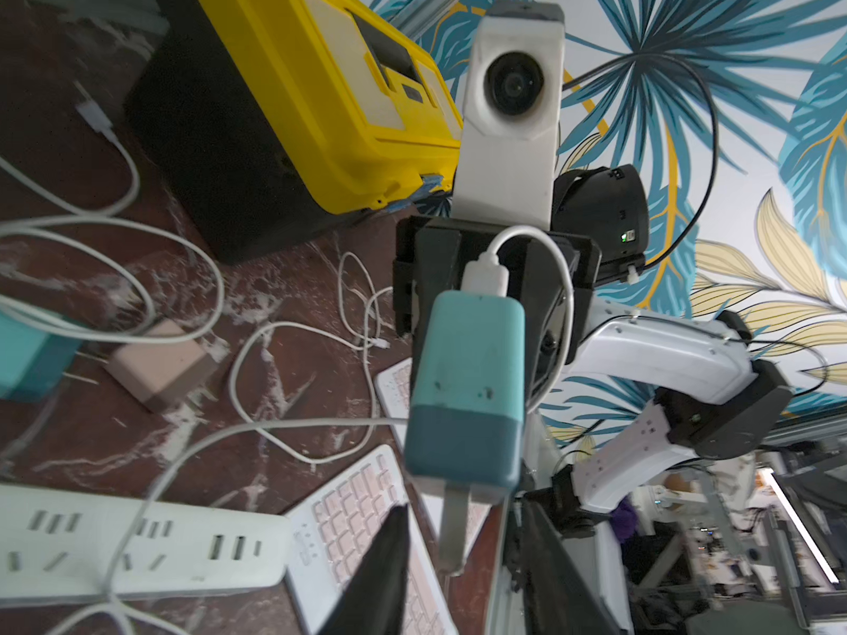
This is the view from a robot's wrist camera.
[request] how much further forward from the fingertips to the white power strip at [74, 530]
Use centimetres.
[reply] around 4.9cm
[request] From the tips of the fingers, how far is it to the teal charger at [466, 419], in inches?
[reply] around 1.2in
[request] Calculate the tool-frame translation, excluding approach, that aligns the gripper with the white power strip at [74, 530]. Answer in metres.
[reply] left 0.191m, then down 0.079m
